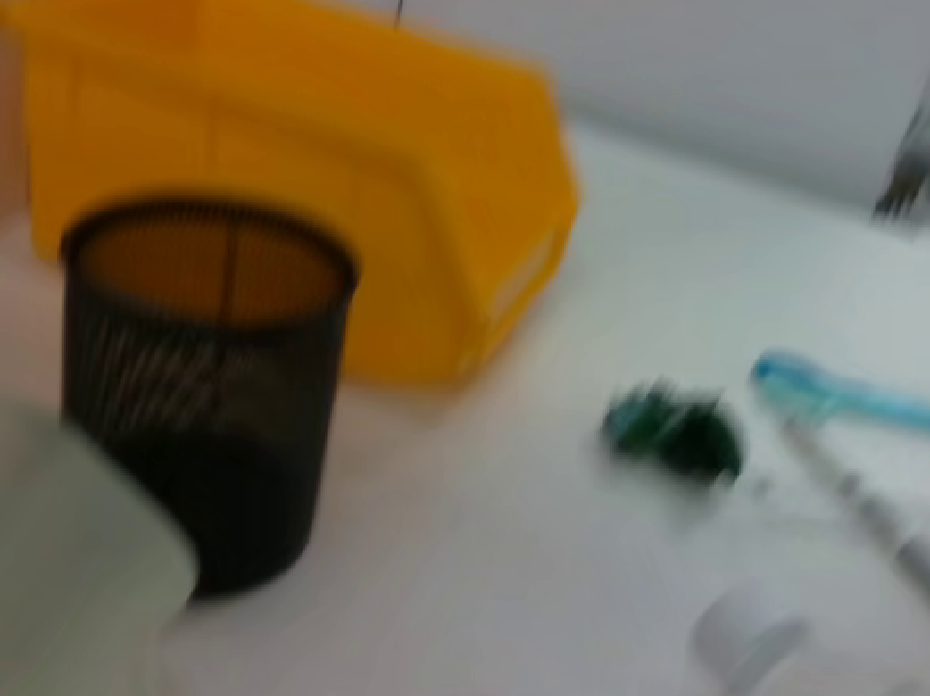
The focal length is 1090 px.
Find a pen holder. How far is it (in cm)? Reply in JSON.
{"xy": [206, 377], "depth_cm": 29.3}
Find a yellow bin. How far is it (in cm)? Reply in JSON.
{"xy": [302, 125], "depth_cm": 39.9}
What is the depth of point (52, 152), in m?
0.448
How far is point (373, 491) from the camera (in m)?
0.394
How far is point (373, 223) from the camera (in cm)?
41.1
